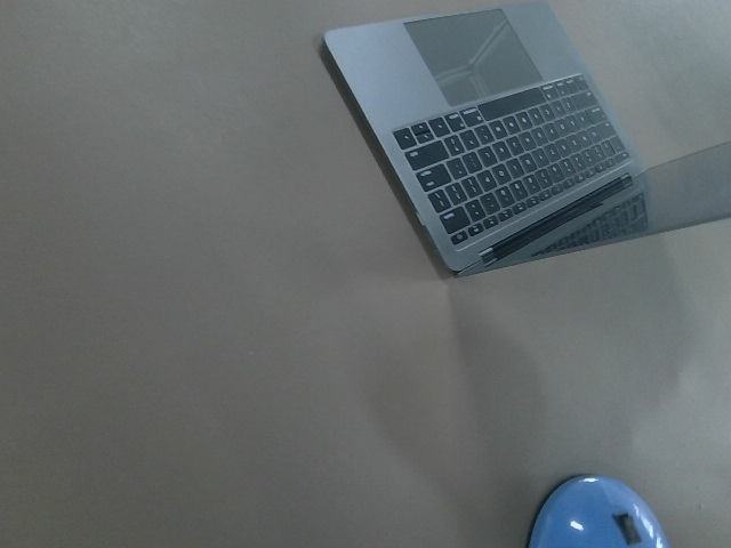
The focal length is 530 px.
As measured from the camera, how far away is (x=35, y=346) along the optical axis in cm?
26.2

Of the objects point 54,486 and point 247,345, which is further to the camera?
point 247,345

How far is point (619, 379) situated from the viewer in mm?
452

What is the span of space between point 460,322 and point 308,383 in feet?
0.423

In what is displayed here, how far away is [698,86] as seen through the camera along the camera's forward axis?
0.697 meters

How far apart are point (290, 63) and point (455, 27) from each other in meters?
0.177

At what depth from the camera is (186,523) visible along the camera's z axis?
0.883 feet

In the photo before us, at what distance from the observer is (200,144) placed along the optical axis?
0.338 metres

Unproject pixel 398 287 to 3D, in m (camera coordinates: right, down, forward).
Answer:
(0.023, 0.007, 0.375)

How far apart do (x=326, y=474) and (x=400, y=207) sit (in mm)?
196

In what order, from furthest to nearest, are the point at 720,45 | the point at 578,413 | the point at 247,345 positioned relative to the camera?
the point at 720,45
the point at 578,413
the point at 247,345

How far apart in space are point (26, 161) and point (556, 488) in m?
0.401

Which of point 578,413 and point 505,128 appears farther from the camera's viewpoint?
point 505,128

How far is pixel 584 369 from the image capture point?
0.436m

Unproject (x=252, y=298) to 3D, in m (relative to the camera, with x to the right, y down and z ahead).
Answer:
(-0.069, 0.013, 0.322)

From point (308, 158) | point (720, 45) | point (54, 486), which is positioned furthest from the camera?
point (720, 45)

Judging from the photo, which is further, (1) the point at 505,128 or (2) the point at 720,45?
(2) the point at 720,45

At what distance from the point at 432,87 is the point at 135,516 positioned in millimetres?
371

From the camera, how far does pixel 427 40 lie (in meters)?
0.459

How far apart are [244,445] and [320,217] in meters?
0.155

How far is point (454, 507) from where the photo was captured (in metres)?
0.343

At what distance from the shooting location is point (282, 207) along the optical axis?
13.84 inches

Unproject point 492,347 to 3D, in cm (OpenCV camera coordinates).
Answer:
(9.5, 5.3, 39.8)
